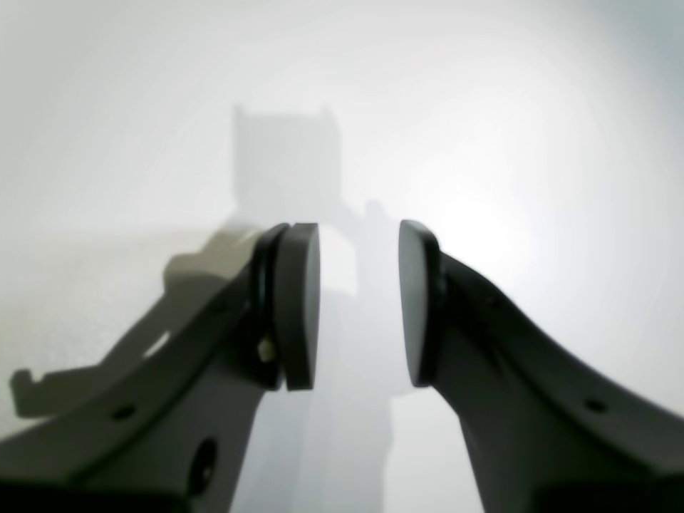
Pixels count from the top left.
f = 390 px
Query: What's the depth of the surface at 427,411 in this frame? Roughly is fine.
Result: 6 in
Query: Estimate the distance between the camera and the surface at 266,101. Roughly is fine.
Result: 6 in
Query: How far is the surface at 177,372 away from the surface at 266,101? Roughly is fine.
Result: 4 in
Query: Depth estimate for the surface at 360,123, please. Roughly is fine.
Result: 6 in
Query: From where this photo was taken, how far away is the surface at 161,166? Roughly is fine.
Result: 5 in
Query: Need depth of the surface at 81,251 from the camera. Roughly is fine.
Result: 5 in
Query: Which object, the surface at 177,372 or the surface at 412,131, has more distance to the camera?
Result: the surface at 412,131
